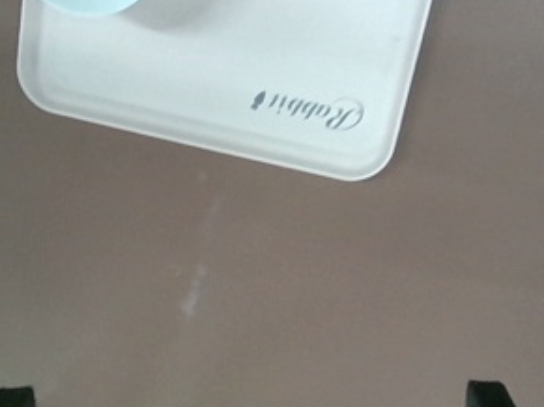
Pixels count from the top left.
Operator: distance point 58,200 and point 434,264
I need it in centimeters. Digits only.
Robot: 32.1
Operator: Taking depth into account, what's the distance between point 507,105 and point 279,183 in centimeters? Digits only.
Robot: 19.0
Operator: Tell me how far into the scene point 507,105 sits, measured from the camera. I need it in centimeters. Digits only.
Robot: 54.1
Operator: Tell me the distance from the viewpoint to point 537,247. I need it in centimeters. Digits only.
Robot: 58.2
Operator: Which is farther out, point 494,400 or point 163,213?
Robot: point 163,213
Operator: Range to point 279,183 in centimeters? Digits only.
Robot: 59.3
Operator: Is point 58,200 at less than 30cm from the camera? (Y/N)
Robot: N
